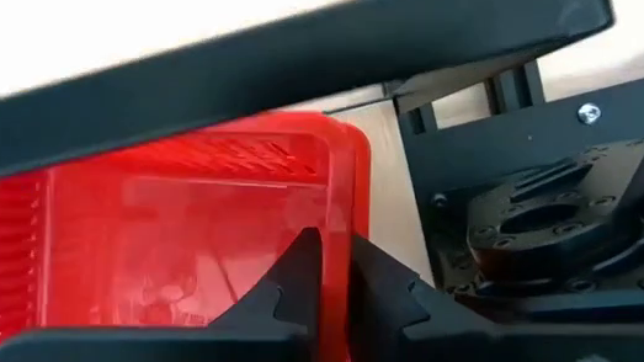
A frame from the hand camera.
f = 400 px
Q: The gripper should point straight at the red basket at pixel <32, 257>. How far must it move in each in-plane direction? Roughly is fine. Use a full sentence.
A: Lining up the fingers on the red basket at pixel <32, 257> means moving them 13 cm to the left and 4 cm down.
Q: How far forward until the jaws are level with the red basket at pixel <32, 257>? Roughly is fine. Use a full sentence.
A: Along the tool axis, the red basket at pixel <32, 257> sits beyond the tool tip by 6 cm.
